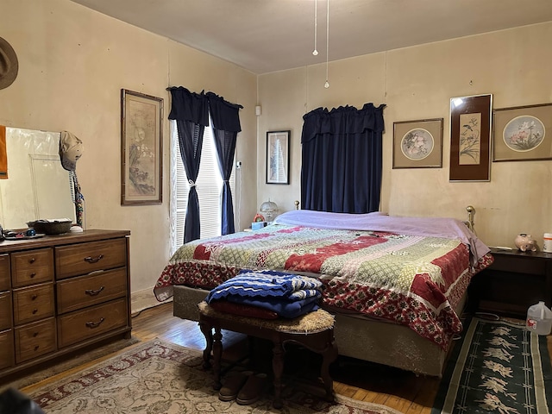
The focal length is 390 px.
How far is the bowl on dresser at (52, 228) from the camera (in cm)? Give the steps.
Edges: (27, 225), (72, 225)
Physical size ~ 30.7 cm
Size in the image = 72 - 27 = 45 px
Distance from the camera = focal length * physical size / size in the image = 390 * 30.7 / 45 = 266.1 cm
